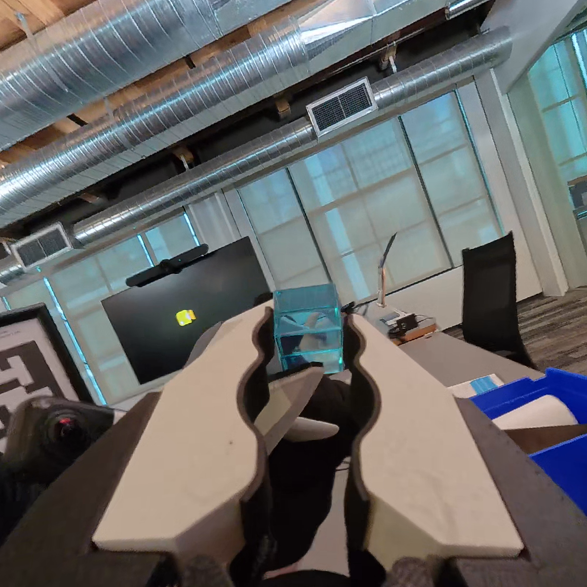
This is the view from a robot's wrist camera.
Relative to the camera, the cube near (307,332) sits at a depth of 0.14 meters.
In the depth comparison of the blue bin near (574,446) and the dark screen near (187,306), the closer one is the blue bin.
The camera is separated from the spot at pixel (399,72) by 4.56 meters.
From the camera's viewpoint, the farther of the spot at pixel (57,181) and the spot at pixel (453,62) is the spot at pixel (453,62).
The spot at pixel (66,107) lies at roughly 2.94 meters from the camera.
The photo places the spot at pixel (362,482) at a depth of 0.07 meters.
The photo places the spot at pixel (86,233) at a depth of 4.91 meters.
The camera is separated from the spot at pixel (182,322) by 4.06 meters.
